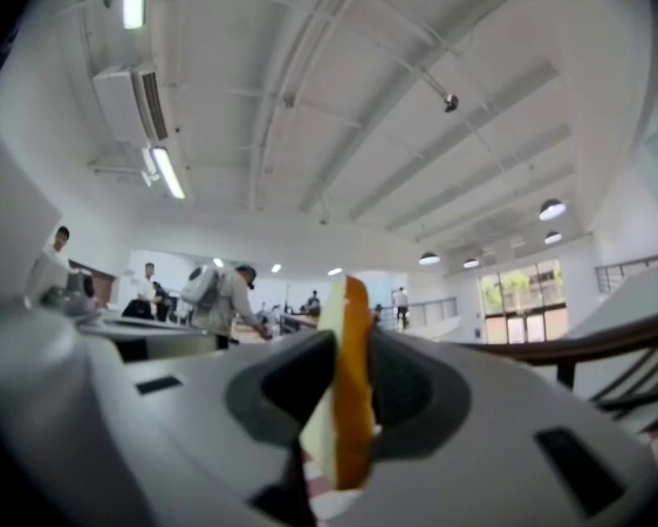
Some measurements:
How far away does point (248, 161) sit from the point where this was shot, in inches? 110.4 in, roughly.
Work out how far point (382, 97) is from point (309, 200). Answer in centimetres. My estimate is 287.3 cm.
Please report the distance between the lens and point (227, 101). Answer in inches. Its depth is about 65.4 in.
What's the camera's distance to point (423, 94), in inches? The camera is 62.8 in from point (423, 94).
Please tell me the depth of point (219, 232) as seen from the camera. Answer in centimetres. It's 409.4 cm away.
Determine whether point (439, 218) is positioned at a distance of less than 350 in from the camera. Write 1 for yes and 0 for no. 1
